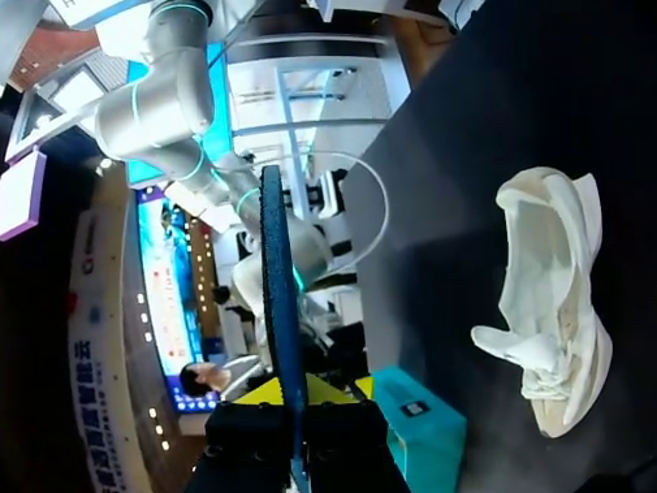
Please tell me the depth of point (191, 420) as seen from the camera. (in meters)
It's roughly 5.533 m from the lens.
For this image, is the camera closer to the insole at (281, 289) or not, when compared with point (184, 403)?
Yes
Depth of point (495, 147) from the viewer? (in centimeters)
Its depth is about 31.6 cm.
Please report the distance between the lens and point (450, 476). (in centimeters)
Looks like 39.2 cm.
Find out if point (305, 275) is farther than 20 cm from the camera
Yes
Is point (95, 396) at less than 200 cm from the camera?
No
